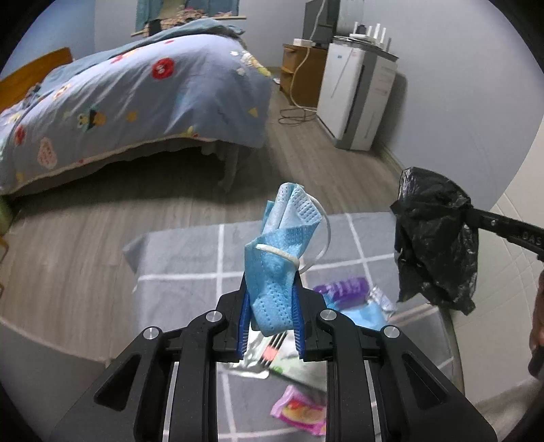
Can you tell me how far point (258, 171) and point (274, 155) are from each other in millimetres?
149

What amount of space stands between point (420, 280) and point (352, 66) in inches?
40.08

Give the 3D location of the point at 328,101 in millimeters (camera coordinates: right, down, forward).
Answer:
(329, -709, 1028)

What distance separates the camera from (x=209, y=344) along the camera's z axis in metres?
0.061

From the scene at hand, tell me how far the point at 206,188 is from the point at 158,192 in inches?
7.73

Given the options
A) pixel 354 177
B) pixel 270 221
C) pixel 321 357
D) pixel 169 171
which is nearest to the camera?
pixel 321 357

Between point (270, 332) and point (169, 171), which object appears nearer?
point (270, 332)

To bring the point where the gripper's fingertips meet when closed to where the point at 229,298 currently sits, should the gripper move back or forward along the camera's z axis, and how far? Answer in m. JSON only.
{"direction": "back", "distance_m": 0.041}

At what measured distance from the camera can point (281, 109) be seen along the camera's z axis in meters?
1.346

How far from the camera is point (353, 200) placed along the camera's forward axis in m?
0.788

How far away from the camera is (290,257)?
4.17 inches

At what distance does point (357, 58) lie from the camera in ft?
2.183

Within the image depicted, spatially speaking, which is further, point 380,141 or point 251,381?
point 380,141

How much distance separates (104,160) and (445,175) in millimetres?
1393

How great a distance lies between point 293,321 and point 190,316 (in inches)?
9.14

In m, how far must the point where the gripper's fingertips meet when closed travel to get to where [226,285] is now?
0.190

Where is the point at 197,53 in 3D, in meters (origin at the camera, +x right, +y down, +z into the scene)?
(-0.226, -0.516, 0.444)

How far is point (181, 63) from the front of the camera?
1.461 feet

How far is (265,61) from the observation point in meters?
2.367

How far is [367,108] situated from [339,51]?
350 millimetres

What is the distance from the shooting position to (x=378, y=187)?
86.8cm

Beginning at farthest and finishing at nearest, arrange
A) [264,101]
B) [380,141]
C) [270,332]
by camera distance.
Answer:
[380,141] > [264,101] > [270,332]

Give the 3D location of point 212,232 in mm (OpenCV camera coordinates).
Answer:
(-103, 13, 356)

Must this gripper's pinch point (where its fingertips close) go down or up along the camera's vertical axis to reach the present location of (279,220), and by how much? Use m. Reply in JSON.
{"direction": "up", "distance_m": 0.037}

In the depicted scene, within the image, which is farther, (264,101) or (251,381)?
(264,101)

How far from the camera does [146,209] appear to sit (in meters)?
0.665

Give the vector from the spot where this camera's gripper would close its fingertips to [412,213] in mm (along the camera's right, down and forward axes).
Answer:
(119, -44, 18)
